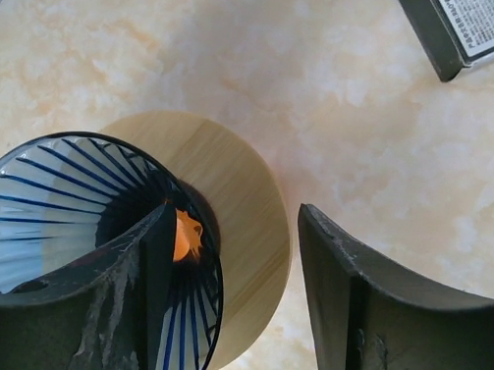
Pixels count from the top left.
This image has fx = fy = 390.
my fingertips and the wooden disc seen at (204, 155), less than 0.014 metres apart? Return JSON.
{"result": false}
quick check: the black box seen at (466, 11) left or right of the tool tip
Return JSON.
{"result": "right"}
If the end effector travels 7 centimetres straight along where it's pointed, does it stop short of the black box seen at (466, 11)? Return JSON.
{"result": true}
